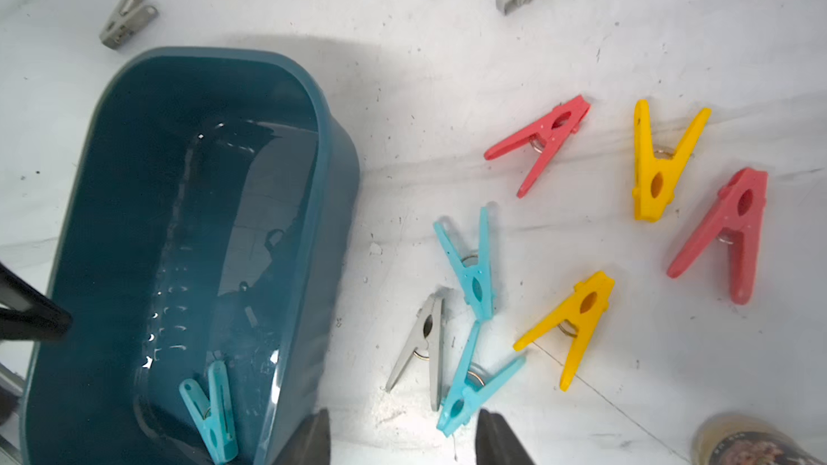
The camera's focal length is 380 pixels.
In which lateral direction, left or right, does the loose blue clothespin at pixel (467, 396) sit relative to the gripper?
right
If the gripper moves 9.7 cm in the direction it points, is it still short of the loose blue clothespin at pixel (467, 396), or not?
nope
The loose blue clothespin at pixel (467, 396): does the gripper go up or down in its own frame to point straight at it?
down
